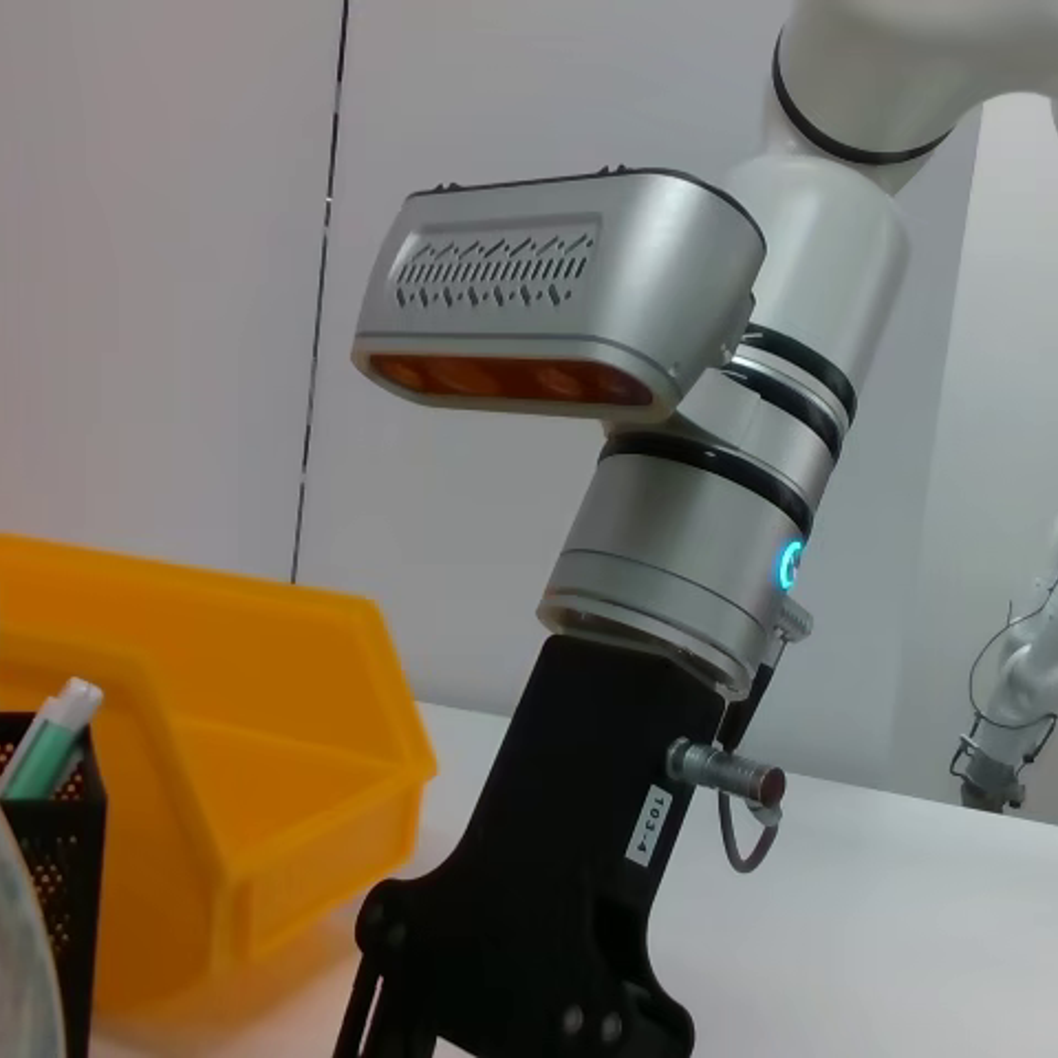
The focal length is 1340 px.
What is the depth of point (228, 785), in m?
0.52
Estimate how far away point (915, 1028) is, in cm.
48.6
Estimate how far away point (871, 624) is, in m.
0.82
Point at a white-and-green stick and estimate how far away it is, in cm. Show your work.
Pixel: (45, 739)
Endpoints: (27, 732), (76, 758)
Span in pixels = √((76 - 27)² + (758 - 732)²) = 55 px
Real span ≈ 1.4 cm
Depth = focal length × real span / span in pixels = 1340 × 1.4 / 55 = 34.1 cm
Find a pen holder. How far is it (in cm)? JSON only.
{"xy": [73, 893], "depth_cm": 30.5}
